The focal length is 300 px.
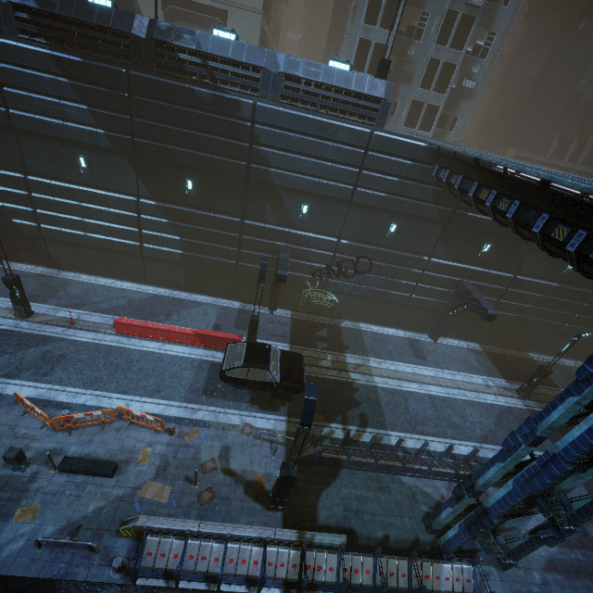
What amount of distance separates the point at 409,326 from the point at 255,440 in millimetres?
14347

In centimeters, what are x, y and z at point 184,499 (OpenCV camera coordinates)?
(-395, 720, 1050)

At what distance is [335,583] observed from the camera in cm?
923

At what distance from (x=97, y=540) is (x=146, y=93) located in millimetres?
18033

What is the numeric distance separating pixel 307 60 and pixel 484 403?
68.6 feet

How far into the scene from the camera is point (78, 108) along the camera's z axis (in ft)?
47.9

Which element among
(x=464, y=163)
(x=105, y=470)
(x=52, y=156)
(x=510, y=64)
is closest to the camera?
(x=105, y=470)

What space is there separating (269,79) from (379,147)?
6342 mm

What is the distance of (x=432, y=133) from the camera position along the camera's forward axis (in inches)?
1075

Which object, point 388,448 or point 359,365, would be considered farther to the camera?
point 359,365

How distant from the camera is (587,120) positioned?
30.5m

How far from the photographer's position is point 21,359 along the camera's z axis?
1368 cm

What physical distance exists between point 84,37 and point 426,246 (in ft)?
67.5

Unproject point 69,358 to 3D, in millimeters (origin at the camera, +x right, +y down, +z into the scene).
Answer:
(-10950, 2966, 14273)

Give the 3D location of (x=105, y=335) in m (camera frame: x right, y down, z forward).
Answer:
(-10.25, 2.11, 15.88)

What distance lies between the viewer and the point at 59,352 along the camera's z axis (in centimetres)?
1442

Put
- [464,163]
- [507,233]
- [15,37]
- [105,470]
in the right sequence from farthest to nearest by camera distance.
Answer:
[507,233]
[15,37]
[464,163]
[105,470]

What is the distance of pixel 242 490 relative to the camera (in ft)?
36.5

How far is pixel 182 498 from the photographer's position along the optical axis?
10539 mm

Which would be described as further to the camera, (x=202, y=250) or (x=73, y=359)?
(x=202, y=250)

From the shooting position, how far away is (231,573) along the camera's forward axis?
892 centimetres

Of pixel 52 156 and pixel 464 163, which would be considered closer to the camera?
pixel 464 163

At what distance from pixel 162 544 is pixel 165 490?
191 cm
